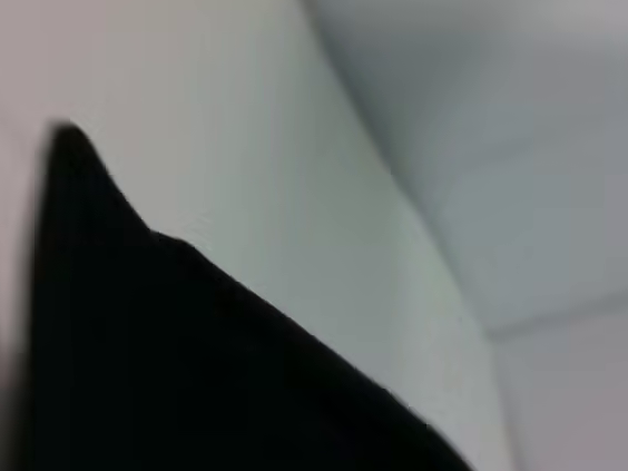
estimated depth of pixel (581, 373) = 117 centimeters
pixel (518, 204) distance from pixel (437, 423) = 44 centimeters
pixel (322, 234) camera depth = 64 centimeters
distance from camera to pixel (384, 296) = 75 centimeters
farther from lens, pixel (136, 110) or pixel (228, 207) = pixel (228, 207)
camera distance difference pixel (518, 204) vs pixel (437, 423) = 30 centimeters
